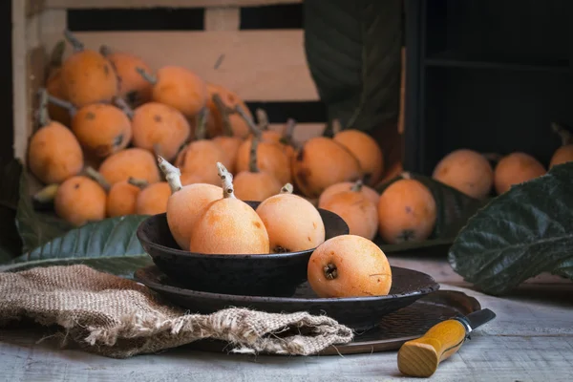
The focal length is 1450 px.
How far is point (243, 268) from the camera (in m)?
0.769
